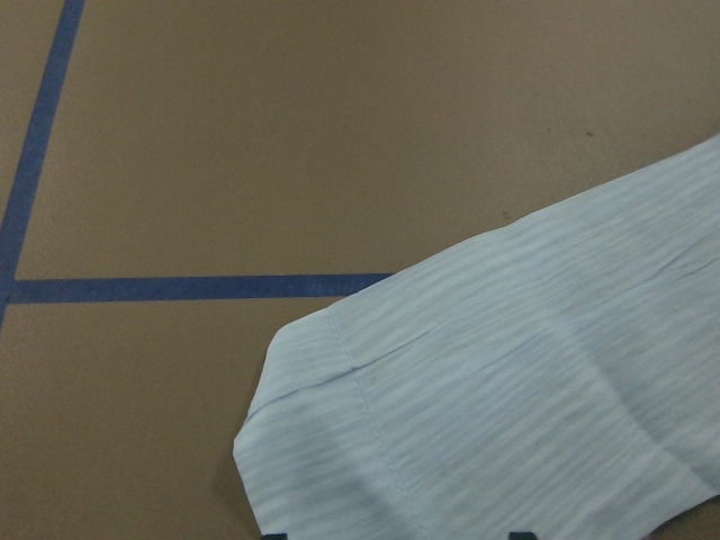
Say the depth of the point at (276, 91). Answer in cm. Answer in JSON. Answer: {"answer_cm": 25.3}
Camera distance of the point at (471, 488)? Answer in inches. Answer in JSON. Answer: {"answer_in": 6.9}
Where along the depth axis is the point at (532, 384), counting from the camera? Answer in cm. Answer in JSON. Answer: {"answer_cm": 19.5}
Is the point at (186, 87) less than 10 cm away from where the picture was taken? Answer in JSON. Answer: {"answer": false}
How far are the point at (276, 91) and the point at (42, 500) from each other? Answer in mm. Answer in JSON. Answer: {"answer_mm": 192}
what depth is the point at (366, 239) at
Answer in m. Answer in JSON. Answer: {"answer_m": 0.220}
